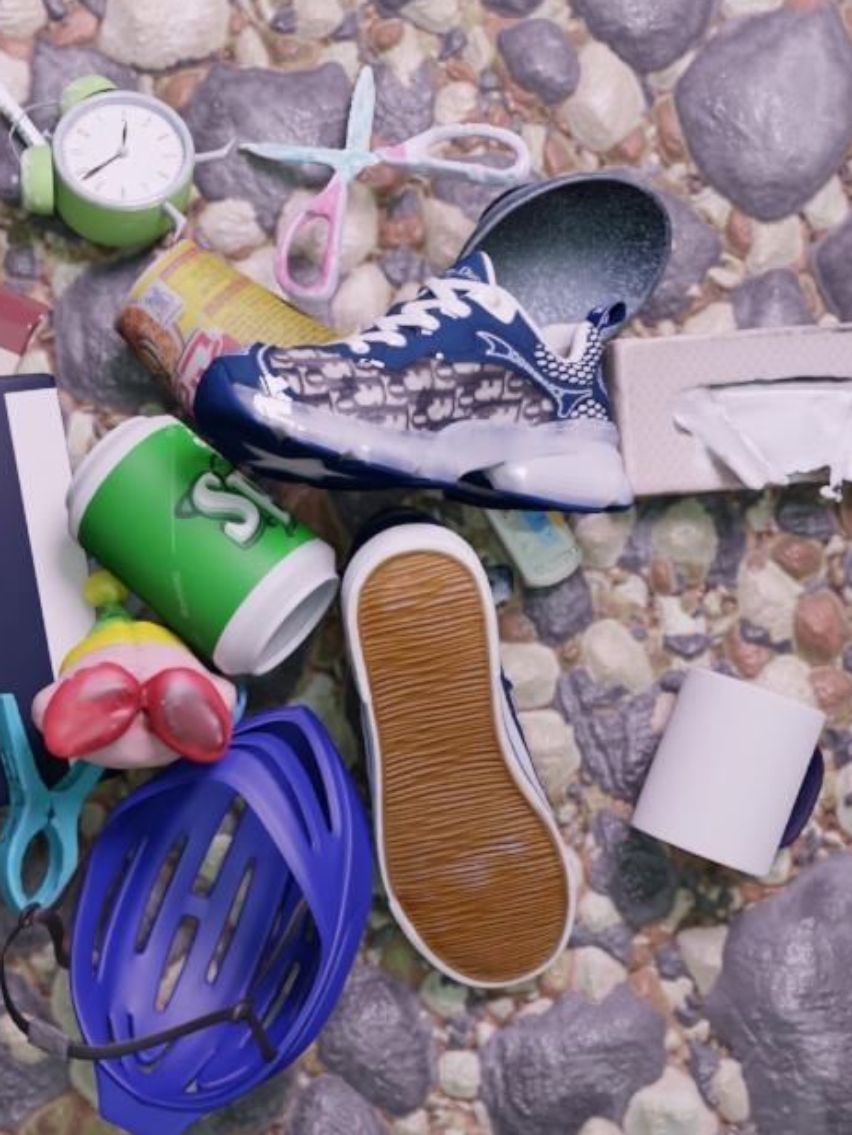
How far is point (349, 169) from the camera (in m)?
0.939
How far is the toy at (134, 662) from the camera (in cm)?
90.2
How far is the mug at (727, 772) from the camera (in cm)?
96.0
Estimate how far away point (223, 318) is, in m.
0.896
